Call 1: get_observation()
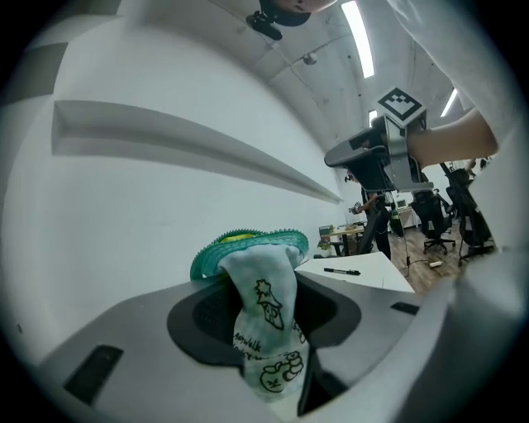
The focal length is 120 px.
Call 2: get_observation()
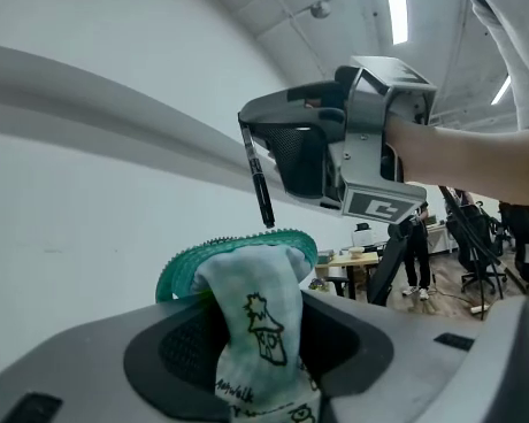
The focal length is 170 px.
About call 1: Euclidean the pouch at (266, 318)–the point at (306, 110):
316.4 centimeters
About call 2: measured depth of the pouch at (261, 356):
8.0 centimeters
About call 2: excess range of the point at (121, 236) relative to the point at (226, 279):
33.7 centimeters
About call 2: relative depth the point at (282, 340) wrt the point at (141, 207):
-41.1 centimeters
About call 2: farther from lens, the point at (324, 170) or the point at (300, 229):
the point at (300, 229)
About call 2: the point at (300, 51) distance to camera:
165.0 centimeters
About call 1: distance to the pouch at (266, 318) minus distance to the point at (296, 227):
-120.1 centimeters
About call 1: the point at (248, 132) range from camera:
75.6 centimeters
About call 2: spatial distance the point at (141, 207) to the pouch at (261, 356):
57.9 centimeters
